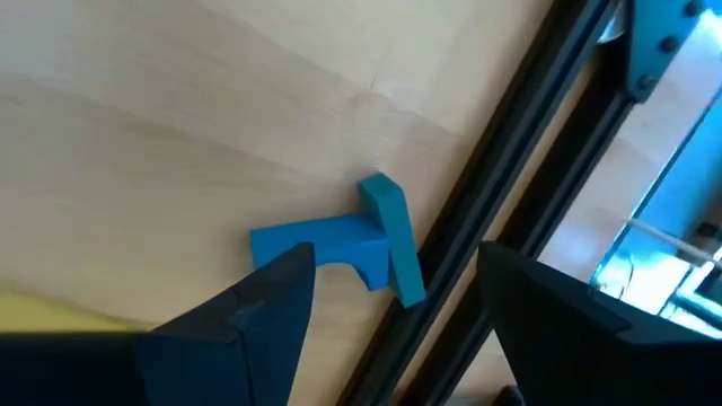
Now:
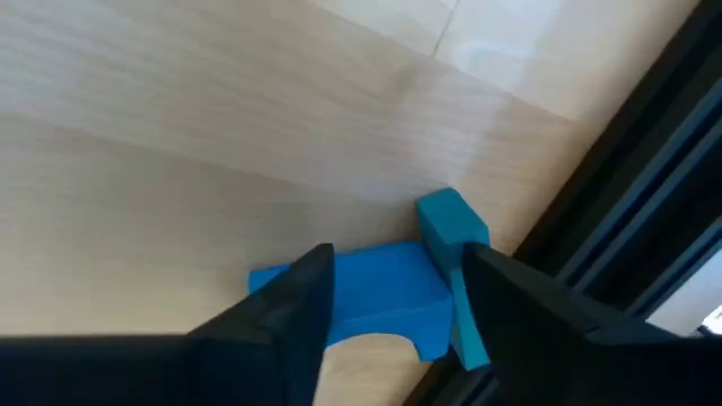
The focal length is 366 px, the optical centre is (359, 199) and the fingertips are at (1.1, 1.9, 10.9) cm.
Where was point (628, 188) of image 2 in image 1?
[488, 180]
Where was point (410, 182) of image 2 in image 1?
[355, 168]
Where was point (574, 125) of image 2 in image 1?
[460, 136]
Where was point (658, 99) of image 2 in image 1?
[504, 120]
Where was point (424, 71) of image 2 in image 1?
[366, 98]
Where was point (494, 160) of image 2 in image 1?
[410, 157]
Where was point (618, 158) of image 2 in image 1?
[487, 157]
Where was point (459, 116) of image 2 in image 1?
[387, 127]
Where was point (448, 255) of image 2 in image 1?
[382, 213]
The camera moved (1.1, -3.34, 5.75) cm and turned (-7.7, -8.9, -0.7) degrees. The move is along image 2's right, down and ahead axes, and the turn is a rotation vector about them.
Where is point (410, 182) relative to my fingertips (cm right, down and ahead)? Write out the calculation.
In image 1: (355, 168)
Lens distortion: small
Corrected for the turn = (355, 168) rotated by (7.7, 8.9, 0.7) degrees = (414, 117)
Disparity in y = 117 − 182 = -65 px
Pixels from centre = 117 − 199 = -82 px
Depth = (focal length × move down − pixels from centre × move ahead) ÷ disparity = (366 × (-3.34) − (-82) × 5.75) ÷ (-65) = (-1222.44 − (-471.5)) ÷ (-65) = -750.94 ÷ (-65) = 11.6 cm
Right of the camera = (x − centre x) × depth ÷ focal length = (410 − 359) × 11.6 ÷ 366 = 1.6 cm
Down from the camera = (y − centre y) × depth ÷ focal length = (182 − 199) × 11.6 ÷ 366 = -0.5 cm
Offset = (right, down, depth) − fingertips = (1.6, -0.5, 11.6) − (1.1, 1.9, 10.9) = (0.5, -2.4, 0.7) cm
Between the fingers? no
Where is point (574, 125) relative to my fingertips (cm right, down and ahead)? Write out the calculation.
In image 1: (460, 136)
Lens distortion: small
Corrected for the turn = (460, 136) rotated by (7.7, 8.9, 0.7) degrees = (530, 80)
Disparity in y = 80 − 125 = -45 px
Pixels from centre = 80 − 199 = -119 px
Depth = (focal length × move down − pixels from centre × move ahead) ÷ disparity = (366 × (-3.34) − (-119) × 5.75) ÷ (-45) = (-1222.44 − (-684.25)) ÷ (-45) = -538.19 ÷ (-45) = 12.0 cm
Right of the camera = (x − centre x) × depth ÷ focal length = (574 − 359) × 12.0 ÷ 366 = 7.0 cm
Down from the camera = (y − centre y) × depth ÷ focal length = (125 − 199) × 12.0 ÷ 366 = -2.4 cm
Offset = (right, down, depth) − fingertips = (7.0, -2.4, 12.0) − (1.1, 1.9, 10.9) = (5.9, -4.3, 1.1) cm
Between the fingers? no
